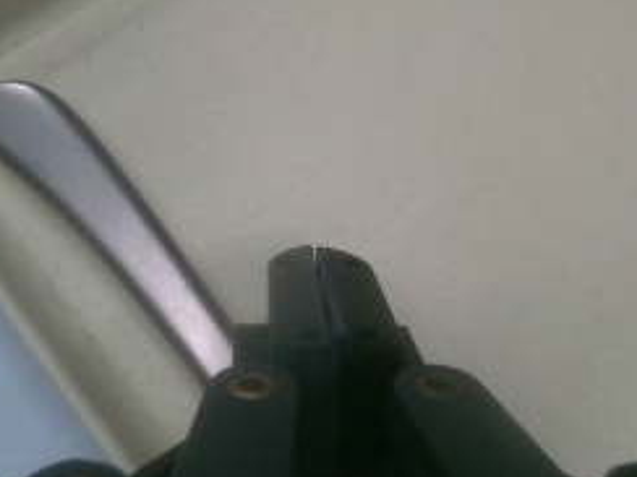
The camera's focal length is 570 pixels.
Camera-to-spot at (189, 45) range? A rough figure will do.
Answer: 132 mm
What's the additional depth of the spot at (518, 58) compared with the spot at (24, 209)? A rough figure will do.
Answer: 31 mm
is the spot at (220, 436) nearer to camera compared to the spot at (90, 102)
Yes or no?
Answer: yes
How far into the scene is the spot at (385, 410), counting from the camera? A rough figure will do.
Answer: 78 mm
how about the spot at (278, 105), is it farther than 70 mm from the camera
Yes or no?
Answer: yes
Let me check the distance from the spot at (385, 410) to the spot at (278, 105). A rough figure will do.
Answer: 78 mm
